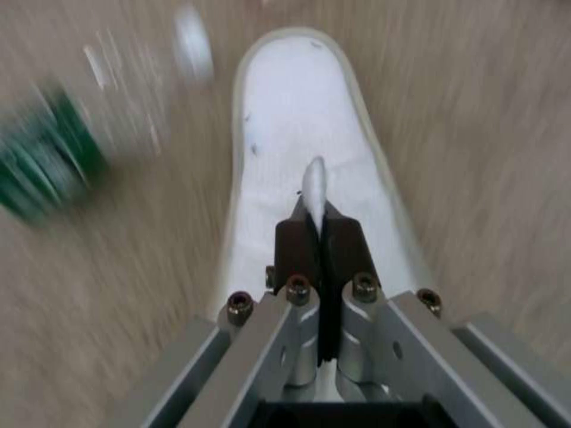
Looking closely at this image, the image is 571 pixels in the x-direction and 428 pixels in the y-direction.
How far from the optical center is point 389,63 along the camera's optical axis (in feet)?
0.87

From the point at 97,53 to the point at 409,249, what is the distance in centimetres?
32.4

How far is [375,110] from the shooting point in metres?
0.25

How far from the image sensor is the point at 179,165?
0.820ft

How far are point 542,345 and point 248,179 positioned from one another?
218 mm

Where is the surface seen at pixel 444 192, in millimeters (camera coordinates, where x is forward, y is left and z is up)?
(227, -126, 12)

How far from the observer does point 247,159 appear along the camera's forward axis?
21.3 centimetres

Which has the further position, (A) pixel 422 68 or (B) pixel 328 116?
(A) pixel 422 68

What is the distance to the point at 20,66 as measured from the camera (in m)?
0.29

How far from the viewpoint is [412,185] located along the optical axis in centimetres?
23.1

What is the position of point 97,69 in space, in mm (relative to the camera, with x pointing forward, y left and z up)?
(286, 186, 106)

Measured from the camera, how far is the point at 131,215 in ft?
0.79

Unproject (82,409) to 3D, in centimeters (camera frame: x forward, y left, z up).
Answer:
(20.3, 14.3, -10.4)

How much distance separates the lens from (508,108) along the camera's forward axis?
0.24m

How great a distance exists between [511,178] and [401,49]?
12.4cm

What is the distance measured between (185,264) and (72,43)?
227 millimetres

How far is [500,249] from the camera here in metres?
0.21

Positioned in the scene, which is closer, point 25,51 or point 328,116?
point 328,116

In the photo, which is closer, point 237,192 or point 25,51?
point 237,192

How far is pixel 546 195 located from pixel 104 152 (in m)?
0.36

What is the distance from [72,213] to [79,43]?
0.479 ft
